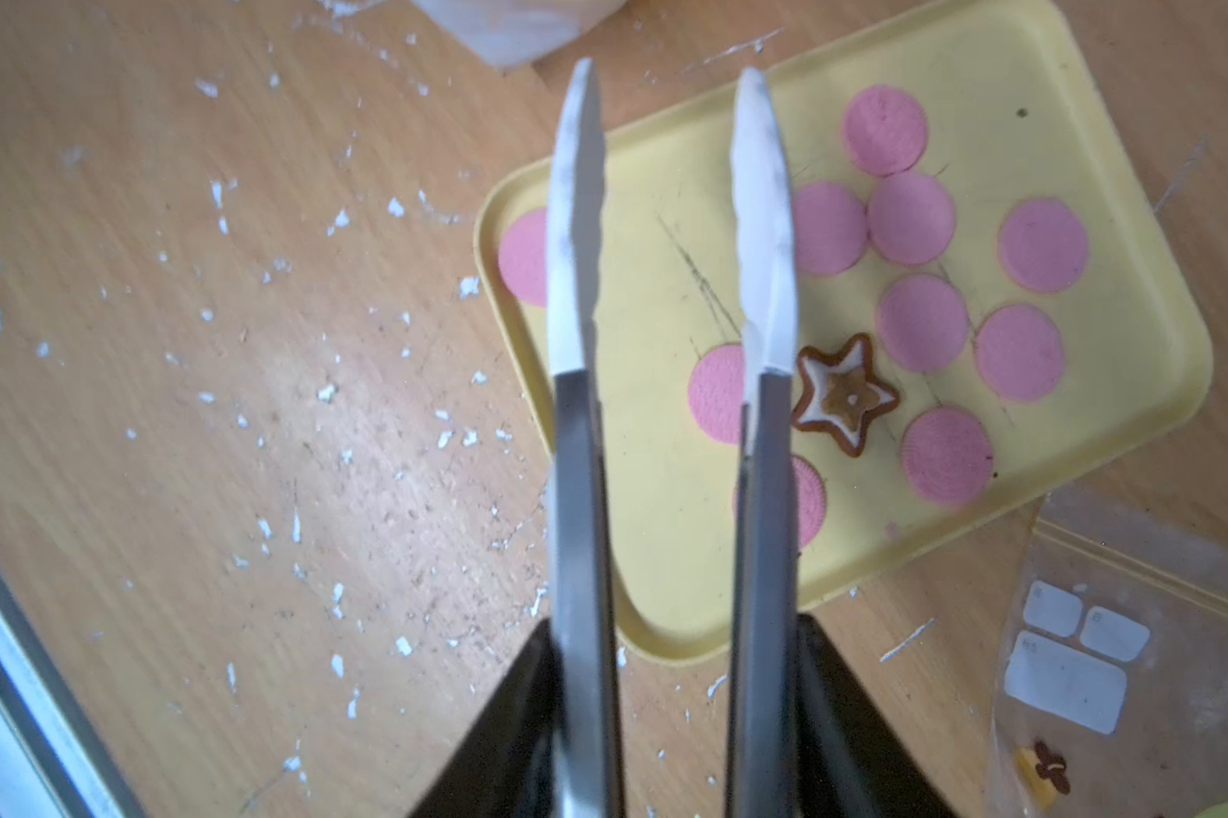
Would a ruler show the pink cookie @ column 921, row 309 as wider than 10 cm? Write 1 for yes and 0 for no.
0
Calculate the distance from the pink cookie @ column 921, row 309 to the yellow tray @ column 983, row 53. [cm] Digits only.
13.0
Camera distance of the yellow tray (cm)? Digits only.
26.7
